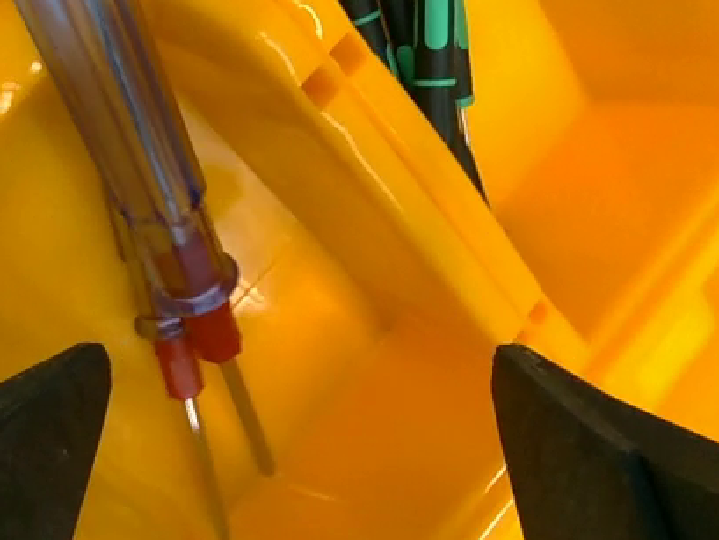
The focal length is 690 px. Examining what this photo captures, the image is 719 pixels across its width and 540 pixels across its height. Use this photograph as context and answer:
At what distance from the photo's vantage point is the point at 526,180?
26.3 cm

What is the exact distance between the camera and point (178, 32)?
150 millimetres

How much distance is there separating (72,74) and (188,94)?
0.181ft

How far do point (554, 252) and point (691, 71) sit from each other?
7.4cm

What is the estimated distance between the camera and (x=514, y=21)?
250mm

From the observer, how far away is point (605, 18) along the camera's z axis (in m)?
0.237

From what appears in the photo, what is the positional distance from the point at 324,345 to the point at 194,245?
0.284 ft

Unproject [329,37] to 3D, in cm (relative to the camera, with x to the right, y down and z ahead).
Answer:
(-0.6, -4.5, 13.4)

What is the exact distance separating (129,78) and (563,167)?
0.558 feet

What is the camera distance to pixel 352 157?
0.148m

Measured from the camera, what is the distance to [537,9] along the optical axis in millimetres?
253

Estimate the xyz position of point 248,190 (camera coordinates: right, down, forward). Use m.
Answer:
(-0.034, -0.024, 0.211)

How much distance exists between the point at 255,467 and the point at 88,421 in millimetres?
106

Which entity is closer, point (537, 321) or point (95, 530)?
point (95, 530)

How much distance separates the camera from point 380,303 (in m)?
0.231

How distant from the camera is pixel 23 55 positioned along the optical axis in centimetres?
13.7

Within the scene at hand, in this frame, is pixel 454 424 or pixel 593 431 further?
pixel 454 424

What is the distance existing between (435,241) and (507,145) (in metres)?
0.113

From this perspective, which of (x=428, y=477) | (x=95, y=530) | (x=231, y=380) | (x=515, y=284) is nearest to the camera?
(x=95, y=530)

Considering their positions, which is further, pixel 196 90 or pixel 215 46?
pixel 196 90

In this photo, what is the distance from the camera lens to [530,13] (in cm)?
25.2

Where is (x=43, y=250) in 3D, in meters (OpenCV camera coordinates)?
(-0.088, -0.005, 0.186)

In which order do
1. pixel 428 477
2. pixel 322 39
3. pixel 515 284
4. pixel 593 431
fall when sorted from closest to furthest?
1. pixel 593 431
2. pixel 322 39
3. pixel 515 284
4. pixel 428 477
